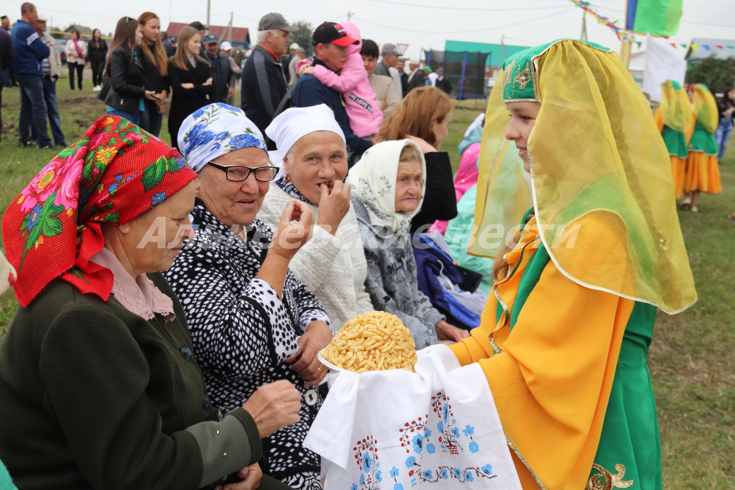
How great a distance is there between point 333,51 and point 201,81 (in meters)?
2.88

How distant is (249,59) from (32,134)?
5024 mm

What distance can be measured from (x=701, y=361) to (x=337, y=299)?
3.65 m

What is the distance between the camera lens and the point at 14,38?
27.4ft

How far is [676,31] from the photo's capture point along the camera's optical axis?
606 centimetres

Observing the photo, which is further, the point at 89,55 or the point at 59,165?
the point at 89,55

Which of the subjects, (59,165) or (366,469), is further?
(366,469)

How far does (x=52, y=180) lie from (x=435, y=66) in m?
25.9

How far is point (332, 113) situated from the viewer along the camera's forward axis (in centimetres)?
326

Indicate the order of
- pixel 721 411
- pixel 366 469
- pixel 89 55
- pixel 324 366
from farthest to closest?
pixel 89 55, pixel 721 411, pixel 324 366, pixel 366 469

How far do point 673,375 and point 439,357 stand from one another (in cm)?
361

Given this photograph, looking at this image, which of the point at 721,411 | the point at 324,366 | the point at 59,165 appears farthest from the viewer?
the point at 721,411

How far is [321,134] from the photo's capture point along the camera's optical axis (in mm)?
3037

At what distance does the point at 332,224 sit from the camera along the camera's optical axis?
273 cm

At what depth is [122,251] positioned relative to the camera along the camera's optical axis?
1633mm

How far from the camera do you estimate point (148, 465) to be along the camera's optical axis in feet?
4.72

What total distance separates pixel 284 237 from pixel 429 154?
2131mm

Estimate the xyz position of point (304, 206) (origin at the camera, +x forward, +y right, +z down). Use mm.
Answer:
(2391, -246, -152)

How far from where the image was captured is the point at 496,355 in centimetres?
181

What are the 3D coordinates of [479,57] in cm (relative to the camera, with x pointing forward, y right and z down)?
(2452, 450, -756)

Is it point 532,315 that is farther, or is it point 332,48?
point 332,48

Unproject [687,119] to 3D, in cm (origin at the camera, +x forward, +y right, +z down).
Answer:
(981, 515, -201)

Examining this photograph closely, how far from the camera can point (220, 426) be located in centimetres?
169
